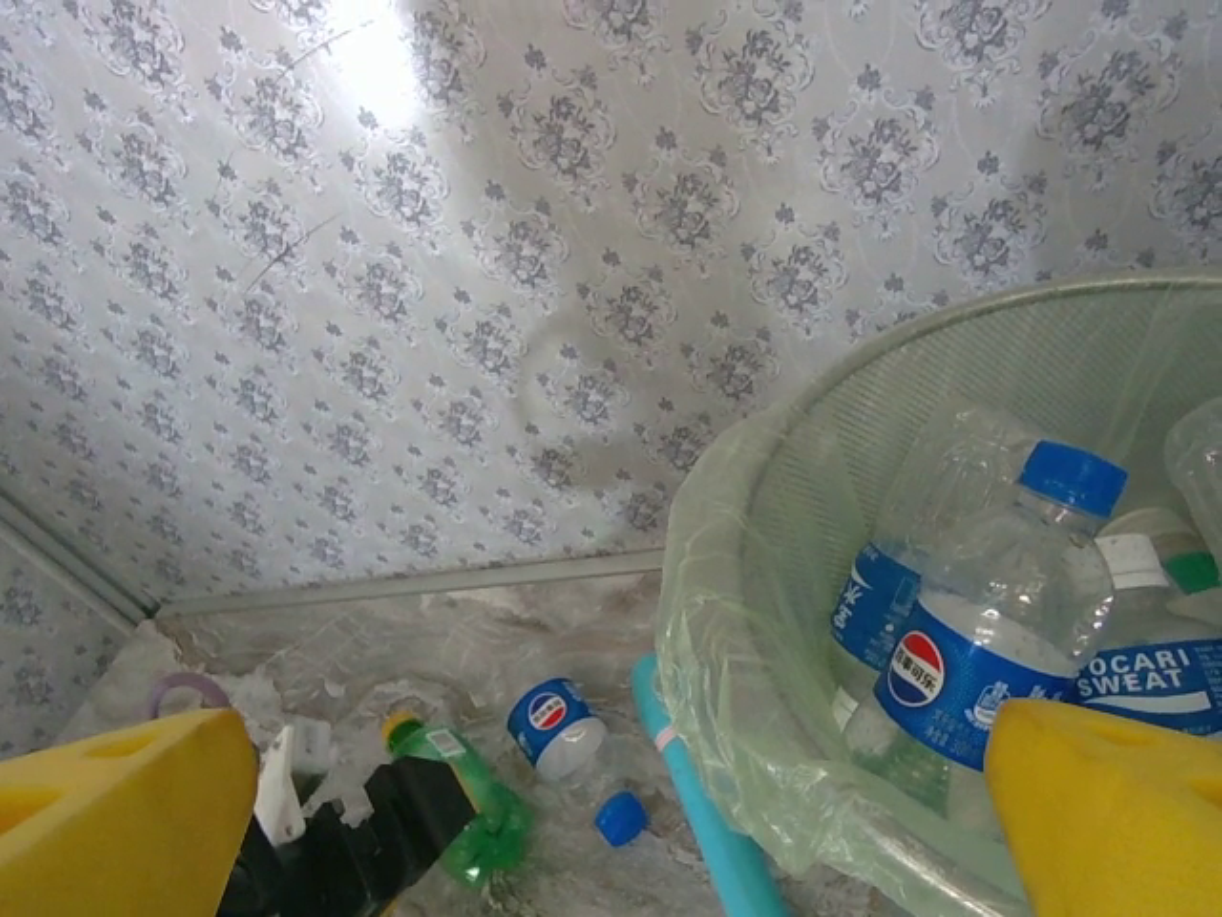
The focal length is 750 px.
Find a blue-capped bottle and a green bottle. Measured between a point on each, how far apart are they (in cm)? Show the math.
Blue-capped bottle: pixel (566, 744), depth: about 49.8 cm
Green bottle: pixel (489, 845), depth: about 47.4 cm
Difference across the image: about 7.4 cm
Depth difference = 49.8 - 47.4 = 2.4 cm
Distance = sqrt(difference across the image^2 + depth difference^2) = sqrt(7.4^2 + 2.4^2) = 7.8 cm
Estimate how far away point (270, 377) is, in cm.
62.2
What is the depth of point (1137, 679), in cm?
25.0
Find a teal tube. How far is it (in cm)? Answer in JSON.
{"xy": [732, 870], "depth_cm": 42.5}
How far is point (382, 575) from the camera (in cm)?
79.3
